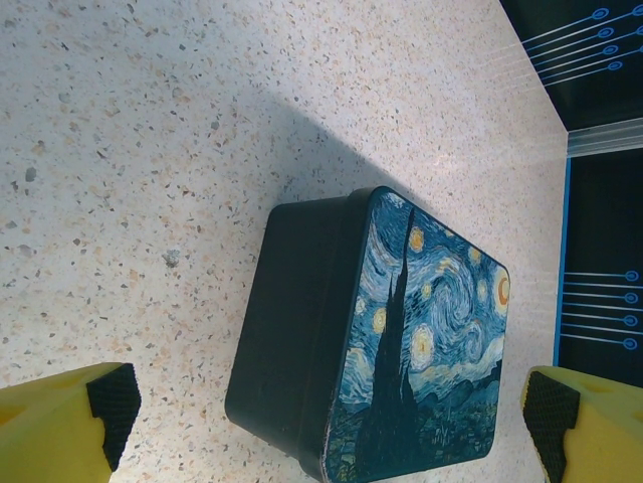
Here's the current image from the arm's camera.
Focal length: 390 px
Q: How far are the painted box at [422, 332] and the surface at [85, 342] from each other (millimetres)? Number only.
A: 153
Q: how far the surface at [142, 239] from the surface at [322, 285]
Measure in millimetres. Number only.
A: 83
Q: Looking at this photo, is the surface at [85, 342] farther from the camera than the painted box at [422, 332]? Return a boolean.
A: false
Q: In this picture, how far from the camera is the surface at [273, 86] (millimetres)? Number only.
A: 229
